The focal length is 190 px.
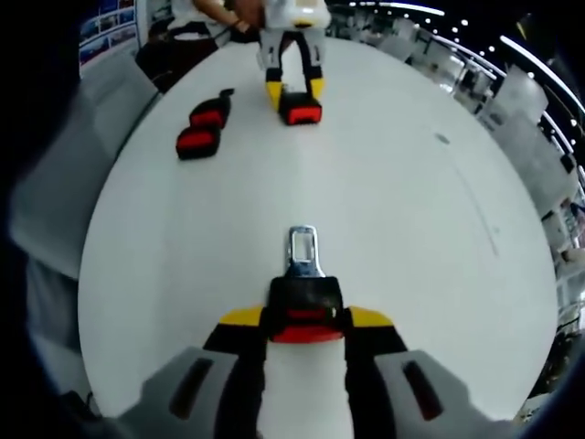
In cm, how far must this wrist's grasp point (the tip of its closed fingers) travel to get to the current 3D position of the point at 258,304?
3.7

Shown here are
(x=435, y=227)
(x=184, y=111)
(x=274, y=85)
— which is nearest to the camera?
(x=435, y=227)

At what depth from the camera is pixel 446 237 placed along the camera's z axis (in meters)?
0.180

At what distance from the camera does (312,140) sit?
0.751 feet

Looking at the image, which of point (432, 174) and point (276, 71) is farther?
point (432, 174)

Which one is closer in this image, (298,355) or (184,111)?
(298,355)

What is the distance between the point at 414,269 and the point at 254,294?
14.8 cm

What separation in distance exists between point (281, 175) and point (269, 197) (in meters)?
0.030

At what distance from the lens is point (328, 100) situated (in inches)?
11.60

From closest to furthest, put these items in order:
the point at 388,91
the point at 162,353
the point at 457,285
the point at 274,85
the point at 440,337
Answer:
the point at 162,353
the point at 440,337
the point at 457,285
the point at 274,85
the point at 388,91

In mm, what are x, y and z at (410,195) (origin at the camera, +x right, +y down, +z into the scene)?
(135, -35, 203)

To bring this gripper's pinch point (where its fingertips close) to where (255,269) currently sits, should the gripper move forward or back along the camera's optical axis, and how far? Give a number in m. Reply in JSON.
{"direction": "forward", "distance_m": 0.024}

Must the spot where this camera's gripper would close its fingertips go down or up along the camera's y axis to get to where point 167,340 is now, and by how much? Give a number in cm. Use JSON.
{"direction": "down", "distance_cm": 3.5}

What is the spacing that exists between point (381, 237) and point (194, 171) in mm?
213

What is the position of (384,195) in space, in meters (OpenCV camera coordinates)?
(0.095, -0.032, 0.197)

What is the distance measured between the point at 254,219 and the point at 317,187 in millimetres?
72

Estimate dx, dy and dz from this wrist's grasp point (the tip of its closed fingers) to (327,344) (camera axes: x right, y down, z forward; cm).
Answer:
(1.8, 3.0, 0.0)

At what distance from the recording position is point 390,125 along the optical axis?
0.276 meters

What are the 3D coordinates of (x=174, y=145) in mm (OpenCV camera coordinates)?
(-174, -109, 213)

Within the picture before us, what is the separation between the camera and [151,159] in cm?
20.0

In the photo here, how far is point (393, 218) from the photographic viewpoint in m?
0.184

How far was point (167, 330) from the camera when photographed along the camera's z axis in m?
0.115

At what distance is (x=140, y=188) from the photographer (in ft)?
0.579

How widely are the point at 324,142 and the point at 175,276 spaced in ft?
0.733

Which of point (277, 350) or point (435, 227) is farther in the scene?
point (435, 227)

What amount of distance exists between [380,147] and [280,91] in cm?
16.2

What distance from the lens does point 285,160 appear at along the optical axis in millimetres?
208
